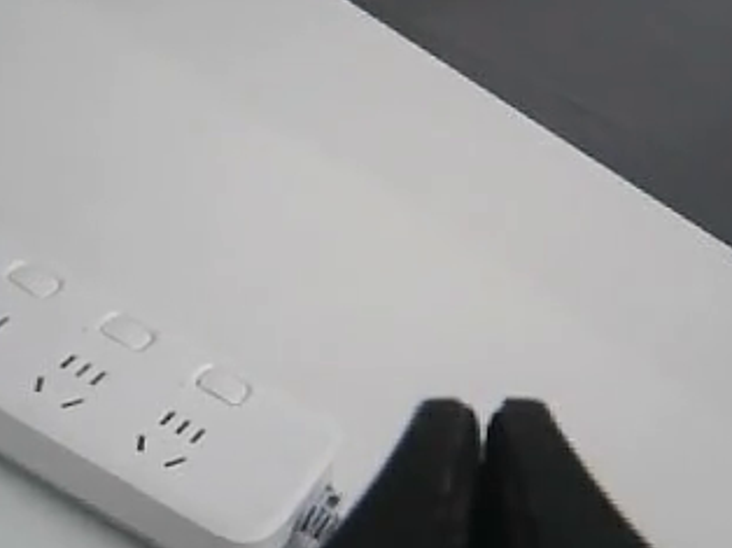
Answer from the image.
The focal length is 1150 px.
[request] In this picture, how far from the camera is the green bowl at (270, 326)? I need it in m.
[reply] green bowl not found
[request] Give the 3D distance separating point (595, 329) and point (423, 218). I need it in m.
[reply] 0.108
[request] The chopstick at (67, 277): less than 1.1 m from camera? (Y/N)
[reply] can't see any chopstick
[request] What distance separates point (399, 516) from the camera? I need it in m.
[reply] 0.091
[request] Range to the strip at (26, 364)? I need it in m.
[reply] 0.423
